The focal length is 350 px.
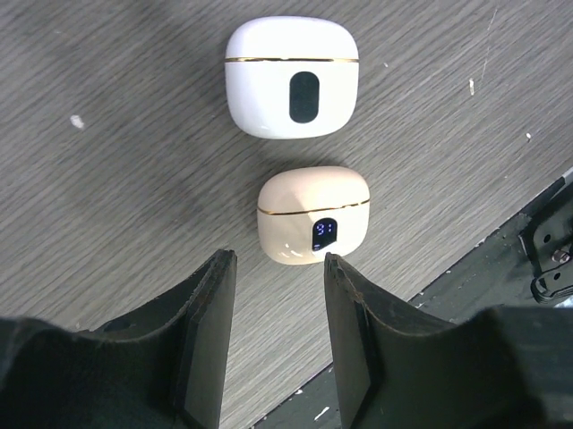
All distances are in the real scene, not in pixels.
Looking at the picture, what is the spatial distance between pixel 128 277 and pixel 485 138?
0.660 feet

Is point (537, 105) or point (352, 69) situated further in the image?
point (537, 105)

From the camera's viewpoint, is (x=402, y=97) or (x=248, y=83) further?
(x=402, y=97)

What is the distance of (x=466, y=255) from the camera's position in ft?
0.739

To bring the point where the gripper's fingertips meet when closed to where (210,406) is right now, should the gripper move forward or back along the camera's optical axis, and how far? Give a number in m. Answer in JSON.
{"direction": "back", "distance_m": 0.050}

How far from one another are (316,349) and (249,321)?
50mm

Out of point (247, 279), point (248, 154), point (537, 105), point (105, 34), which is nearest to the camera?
point (105, 34)

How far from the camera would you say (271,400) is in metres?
0.215

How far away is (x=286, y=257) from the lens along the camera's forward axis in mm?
158

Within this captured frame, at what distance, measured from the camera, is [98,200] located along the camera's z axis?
14.3 centimetres

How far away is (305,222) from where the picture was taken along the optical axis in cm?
15.1

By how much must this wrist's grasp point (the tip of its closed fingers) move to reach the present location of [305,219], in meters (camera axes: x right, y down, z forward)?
(0.011, -0.017, 0.001)

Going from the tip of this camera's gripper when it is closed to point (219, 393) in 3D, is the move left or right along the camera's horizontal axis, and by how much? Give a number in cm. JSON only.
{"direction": "left", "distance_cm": 1.9}

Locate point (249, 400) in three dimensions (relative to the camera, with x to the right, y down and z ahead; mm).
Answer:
(-23, 111, 209)

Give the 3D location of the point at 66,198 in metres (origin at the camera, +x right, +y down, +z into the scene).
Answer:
(-0.088, -0.007, 0.139)

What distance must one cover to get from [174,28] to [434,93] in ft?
0.412

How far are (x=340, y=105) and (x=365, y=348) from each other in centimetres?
9.9

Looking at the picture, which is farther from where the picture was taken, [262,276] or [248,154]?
[262,276]

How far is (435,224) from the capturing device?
207mm

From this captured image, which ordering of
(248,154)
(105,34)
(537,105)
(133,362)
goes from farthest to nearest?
1. (537,105)
2. (248,154)
3. (105,34)
4. (133,362)

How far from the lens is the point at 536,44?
0.185 metres

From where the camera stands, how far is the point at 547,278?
24.8 cm

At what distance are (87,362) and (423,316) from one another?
67mm

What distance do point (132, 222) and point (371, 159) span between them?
0.116m

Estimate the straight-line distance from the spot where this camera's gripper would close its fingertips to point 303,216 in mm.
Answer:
21

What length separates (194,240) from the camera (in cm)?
16.3

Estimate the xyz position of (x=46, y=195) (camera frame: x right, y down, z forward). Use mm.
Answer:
(-95, -8, 136)
